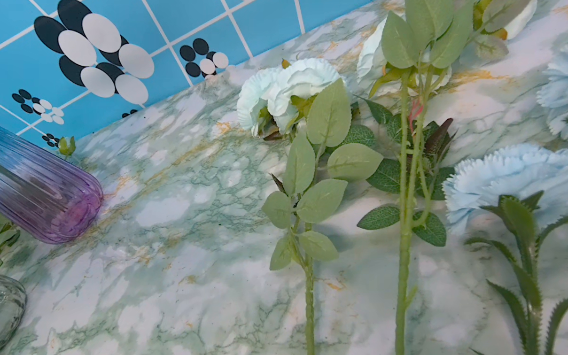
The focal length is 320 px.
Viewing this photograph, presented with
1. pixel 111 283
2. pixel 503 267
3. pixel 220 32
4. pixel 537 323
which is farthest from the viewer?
pixel 220 32

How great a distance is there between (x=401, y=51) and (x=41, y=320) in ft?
1.523

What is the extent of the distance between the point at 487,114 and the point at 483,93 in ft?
0.076

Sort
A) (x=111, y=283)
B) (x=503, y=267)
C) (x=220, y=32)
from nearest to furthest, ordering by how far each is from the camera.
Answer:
(x=503, y=267) < (x=111, y=283) < (x=220, y=32)

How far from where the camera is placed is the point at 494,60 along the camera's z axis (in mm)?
281

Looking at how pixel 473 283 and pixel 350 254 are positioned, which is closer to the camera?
pixel 473 283

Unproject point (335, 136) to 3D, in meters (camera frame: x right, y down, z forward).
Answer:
(0.042, -0.030, 0.266)

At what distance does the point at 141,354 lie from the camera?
0.264 meters

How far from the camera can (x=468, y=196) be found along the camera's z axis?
18.6 cm

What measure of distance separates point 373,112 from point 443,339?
6.85 inches

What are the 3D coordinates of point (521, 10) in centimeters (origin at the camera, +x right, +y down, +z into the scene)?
(18.4, -12.0, 26.7)

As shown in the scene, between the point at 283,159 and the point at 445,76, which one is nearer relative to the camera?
the point at 445,76

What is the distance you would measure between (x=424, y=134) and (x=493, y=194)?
84 mm

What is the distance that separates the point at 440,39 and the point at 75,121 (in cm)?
62.9

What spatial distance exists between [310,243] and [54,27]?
51.3 cm

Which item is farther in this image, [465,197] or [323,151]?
[323,151]

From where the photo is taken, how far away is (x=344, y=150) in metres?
0.256

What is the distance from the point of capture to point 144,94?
55.5 centimetres

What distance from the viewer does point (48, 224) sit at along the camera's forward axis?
1.288 ft

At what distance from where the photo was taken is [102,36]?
1.590 ft

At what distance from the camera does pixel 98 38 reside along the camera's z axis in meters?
0.488

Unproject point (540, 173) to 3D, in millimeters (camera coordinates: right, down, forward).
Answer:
(132, -1, 171)

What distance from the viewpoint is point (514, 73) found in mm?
279
